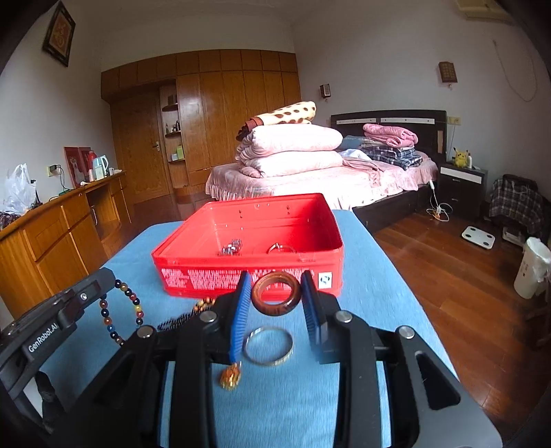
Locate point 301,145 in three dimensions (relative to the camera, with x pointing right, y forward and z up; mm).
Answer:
(155, 1238, 495)

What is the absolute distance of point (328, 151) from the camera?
1.389 m

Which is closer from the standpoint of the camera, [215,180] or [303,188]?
[303,188]

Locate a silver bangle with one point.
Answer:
(268, 345)

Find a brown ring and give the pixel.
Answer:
(275, 293)

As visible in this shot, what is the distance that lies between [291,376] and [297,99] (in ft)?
14.102

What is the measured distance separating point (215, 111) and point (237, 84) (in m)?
0.641

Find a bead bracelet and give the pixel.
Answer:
(121,312)

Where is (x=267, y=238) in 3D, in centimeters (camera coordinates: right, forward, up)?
(-1.8, 41.0, -2.4)

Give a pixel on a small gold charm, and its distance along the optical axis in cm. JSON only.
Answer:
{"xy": [230, 376], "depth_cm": 14.8}

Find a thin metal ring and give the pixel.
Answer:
[280,246]

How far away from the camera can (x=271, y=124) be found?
1159mm

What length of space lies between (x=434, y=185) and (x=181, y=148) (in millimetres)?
3565

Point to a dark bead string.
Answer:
[179,321]

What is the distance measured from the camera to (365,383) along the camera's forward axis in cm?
4.1

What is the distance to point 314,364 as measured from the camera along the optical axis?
0.160 m

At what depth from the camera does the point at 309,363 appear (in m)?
0.162

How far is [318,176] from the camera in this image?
3.907ft

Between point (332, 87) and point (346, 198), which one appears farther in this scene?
point (332, 87)

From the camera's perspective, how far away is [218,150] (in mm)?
3286

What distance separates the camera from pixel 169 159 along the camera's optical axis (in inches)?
124.46

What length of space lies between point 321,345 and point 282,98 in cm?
416.1

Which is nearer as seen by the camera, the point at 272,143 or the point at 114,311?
the point at 114,311
